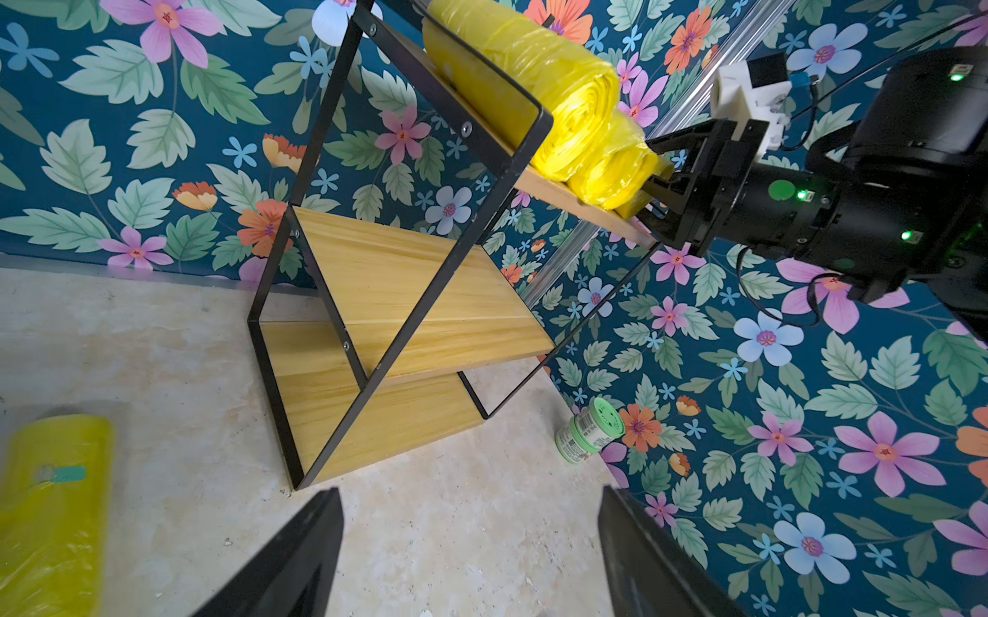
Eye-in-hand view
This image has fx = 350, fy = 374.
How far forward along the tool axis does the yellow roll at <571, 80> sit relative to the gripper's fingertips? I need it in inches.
5.5 inches
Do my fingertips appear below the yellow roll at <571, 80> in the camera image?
yes
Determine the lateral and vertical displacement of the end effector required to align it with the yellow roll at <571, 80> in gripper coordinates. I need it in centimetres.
right by 4.7 centimetres, then up by 10.7 centimetres
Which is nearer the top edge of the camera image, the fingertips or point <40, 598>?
the fingertips
